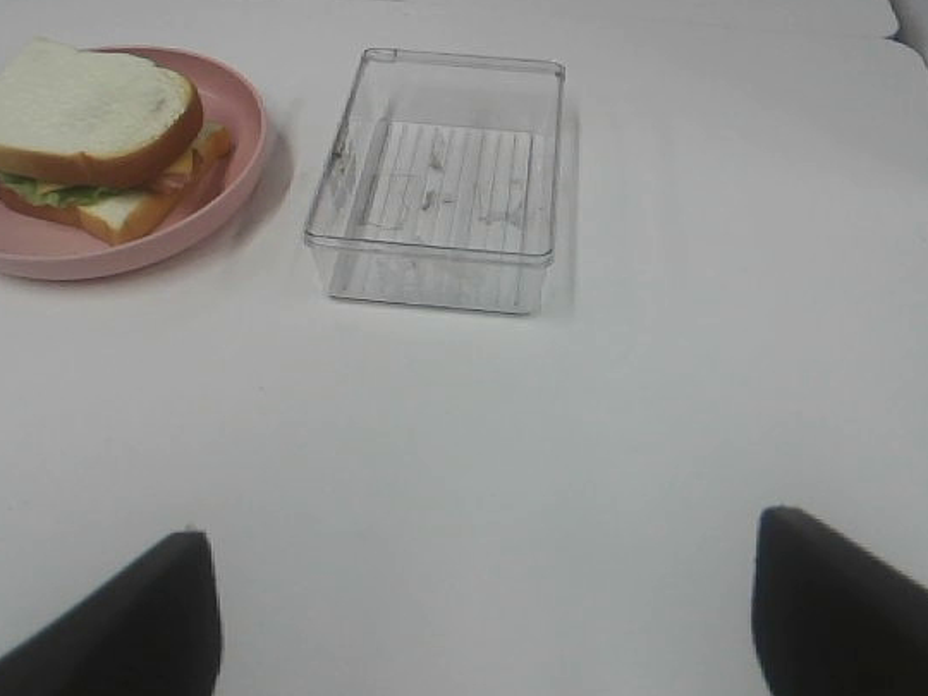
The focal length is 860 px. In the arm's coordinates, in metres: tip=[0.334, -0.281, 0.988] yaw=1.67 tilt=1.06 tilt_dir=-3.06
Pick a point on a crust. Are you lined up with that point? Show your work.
Crust: at (78, 170)
Going straight down, the gripper lands: below the picture
Offset right in the picture ≈ -0.200 m
Offset up in the picture ≈ 0.330 m
Picture right, in the arm's axes = (cos(yaw), sin(yaw)) = (cos(1.67), sin(1.67)) = (-0.099, 0.995)
Picture up, in the arm's axes = (-sin(yaw), cos(yaw)) = (-0.995, -0.099)
Move = offset right · picture right + offset up · picture up = -0.200 · (-0.099, 0.995) + 0.330 · (-0.995, -0.099) = (-0.309, -0.232) m
New position = tip + move = (0.334, -0.281) + (-0.309, -0.232) = (0.025, -0.513) m
Length of the move = √((-0.309)² + (-0.232)²) = 0.386 m
Lined up (within 0.02 m)? 0.386 ≥ 0.02, so no
